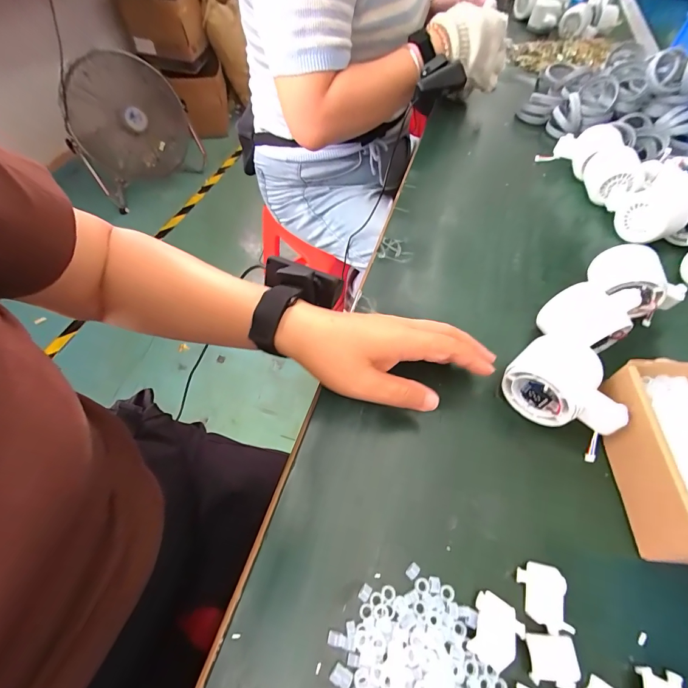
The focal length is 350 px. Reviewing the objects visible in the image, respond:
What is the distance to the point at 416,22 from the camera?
496 millimetres

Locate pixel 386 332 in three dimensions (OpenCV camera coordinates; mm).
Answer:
(32, -8, 260)

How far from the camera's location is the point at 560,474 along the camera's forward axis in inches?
11.05

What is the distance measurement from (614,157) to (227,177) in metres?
1.602

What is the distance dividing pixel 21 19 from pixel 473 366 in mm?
1662

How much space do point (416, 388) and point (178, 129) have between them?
1.759 metres

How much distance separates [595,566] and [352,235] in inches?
23.14

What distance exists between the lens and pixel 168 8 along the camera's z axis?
1506 millimetres

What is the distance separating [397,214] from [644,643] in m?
0.431

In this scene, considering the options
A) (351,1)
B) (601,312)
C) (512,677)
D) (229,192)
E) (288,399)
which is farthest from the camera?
(229,192)

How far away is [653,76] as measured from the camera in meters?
0.536

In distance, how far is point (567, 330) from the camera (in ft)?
0.988

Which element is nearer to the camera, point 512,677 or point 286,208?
point 512,677

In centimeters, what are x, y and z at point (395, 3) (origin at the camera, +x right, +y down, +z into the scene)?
(7.2, -47.0, 48.8)

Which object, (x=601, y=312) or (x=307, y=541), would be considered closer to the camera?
(x=307, y=541)

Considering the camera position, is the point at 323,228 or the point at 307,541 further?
the point at 323,228

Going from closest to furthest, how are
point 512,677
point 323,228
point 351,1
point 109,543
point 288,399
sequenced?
point 512,677 → point 109,543 → point 351,1 → point 323,228 → point 288,399

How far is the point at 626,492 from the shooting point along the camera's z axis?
0.875ft

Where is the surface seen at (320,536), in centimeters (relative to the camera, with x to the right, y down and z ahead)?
(-1.6, 13.3, 24.4)

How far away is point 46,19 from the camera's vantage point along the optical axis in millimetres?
1072

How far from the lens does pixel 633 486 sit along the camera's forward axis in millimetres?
266

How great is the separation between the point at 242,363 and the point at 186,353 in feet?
0.634

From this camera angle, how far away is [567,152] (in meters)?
0.501
